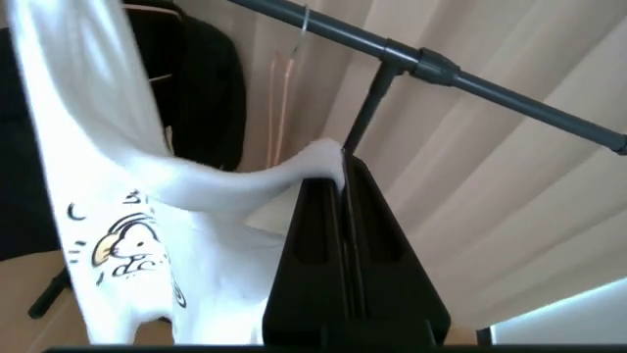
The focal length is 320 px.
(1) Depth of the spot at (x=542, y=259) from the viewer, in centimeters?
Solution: 100.4 cm
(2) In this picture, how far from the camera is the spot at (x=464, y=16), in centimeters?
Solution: 55.9 cm
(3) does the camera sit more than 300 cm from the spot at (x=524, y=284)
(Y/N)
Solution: N
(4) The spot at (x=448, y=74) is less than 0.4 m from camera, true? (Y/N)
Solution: Y
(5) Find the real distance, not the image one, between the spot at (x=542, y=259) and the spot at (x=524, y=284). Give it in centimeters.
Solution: 18.4 cm
